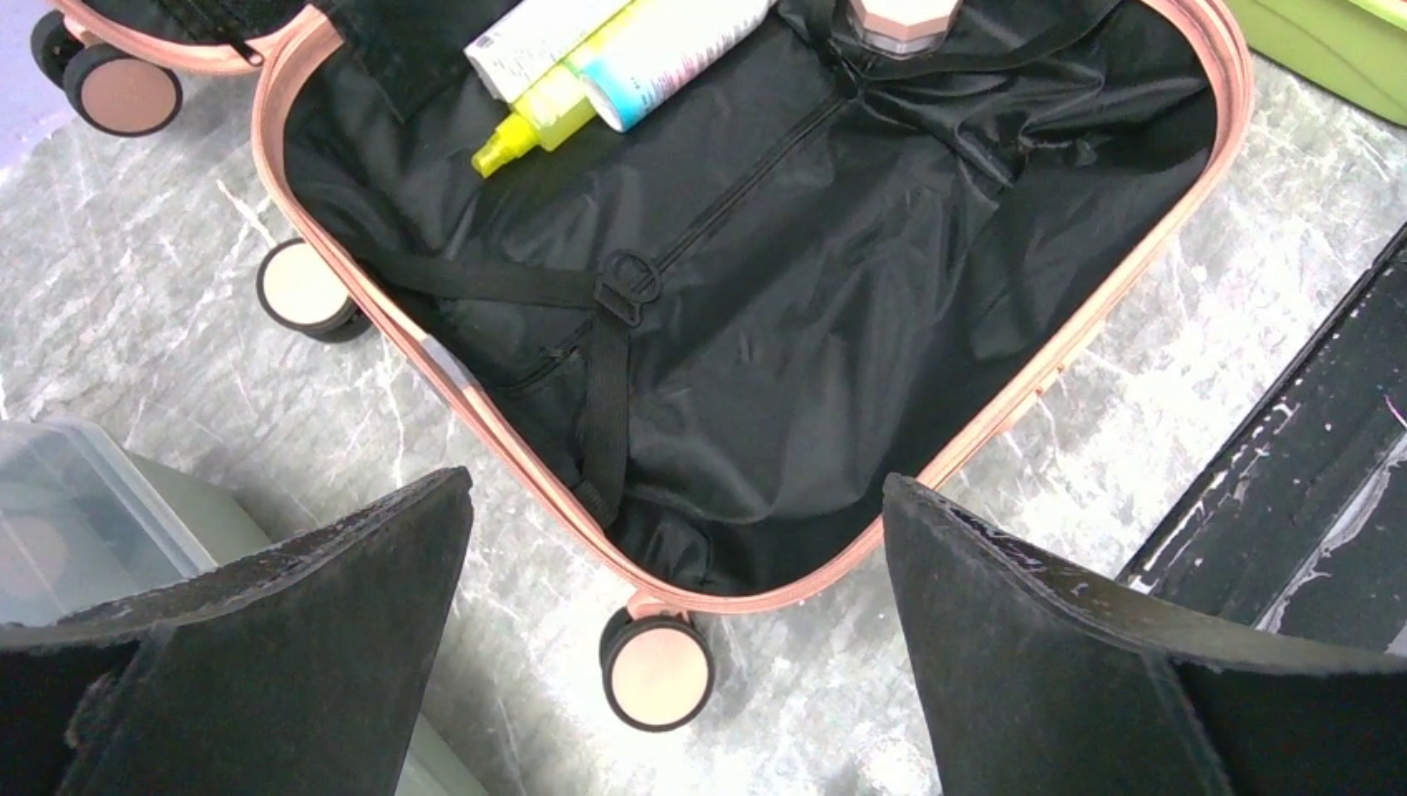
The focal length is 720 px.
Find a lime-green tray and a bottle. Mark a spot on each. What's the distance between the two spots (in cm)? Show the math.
Lime-green tray: pixel (1336, 40), depth ~ 44.9 cm
Bottle: pixel (555, 111), depth ~ 45.3 cm
Difference across the image ~ 49.7 cm
Depth difference = 45.3 - 44.9 = 0.4 cm
Straight-line distance = sqrt(difference across the image**2 + depth difference**2) = sqrt(49.7**2 + 0.4**2) = 49.7 cm
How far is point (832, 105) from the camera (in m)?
0.461
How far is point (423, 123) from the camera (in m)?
0.458
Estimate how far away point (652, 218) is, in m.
0.449
